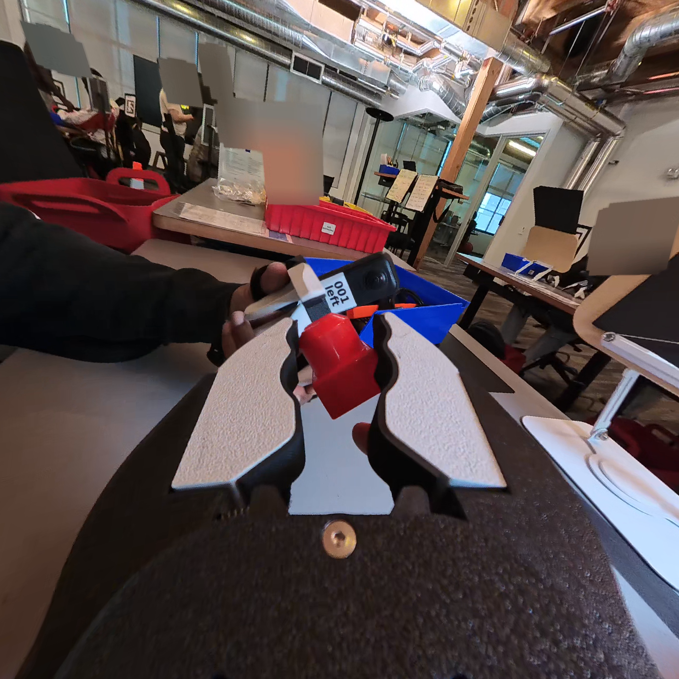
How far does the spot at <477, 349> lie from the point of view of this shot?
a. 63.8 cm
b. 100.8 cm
a
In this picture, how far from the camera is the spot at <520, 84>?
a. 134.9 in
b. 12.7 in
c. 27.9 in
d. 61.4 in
a
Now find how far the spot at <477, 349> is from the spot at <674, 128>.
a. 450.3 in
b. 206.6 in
b
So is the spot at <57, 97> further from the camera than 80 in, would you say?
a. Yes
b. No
a
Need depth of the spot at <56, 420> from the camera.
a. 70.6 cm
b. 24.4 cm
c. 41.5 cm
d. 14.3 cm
b
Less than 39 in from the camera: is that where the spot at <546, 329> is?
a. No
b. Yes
a
